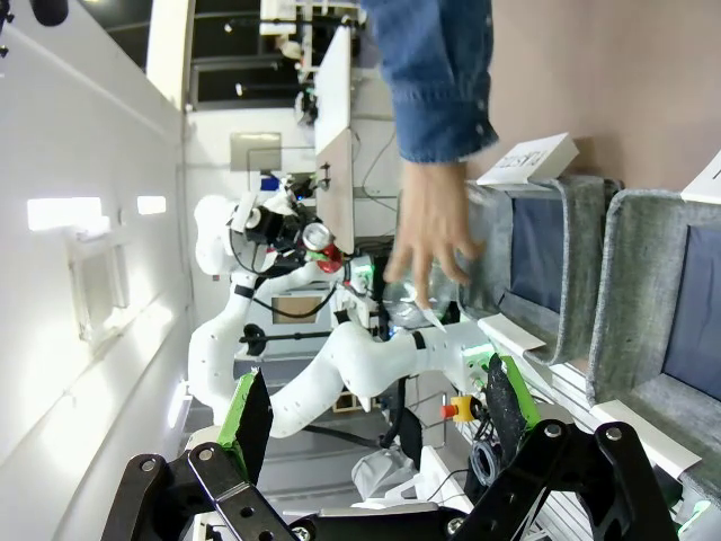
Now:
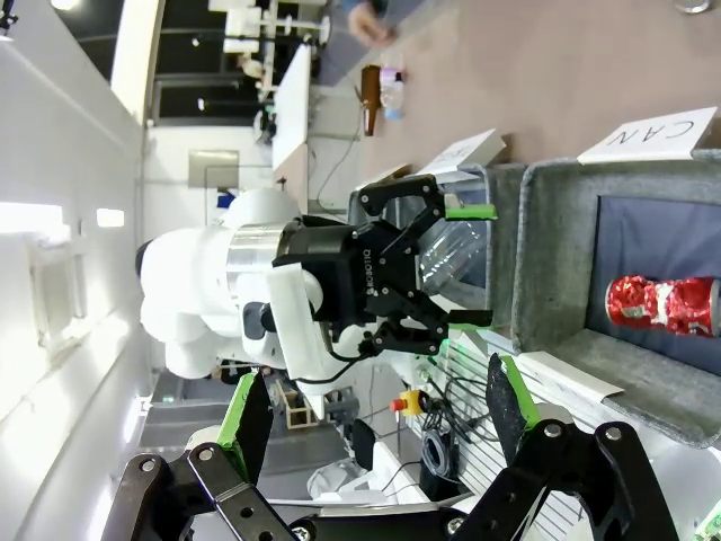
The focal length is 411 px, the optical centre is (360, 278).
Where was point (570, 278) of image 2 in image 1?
[652, 318]
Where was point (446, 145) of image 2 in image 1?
[511, 145]
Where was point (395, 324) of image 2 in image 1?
moved
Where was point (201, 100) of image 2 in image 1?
[238, 86]
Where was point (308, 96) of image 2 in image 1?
[349, 79]
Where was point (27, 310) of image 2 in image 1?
[67, 304]
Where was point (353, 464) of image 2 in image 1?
[398, 453]
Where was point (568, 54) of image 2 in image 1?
[652, 52]
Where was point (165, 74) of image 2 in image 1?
[201, 59]
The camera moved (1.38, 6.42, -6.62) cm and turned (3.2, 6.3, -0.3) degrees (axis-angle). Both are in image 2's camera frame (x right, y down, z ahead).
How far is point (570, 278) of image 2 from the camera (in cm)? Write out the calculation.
In image 1: (652, 318)
Lens distortion: too large to triangulate
Depth ≈ 45.4 cm
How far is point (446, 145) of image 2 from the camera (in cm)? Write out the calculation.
In image 1: (511, 145)
Lens distortion: too large to triangulate
Depth ≈ 75.3 cm
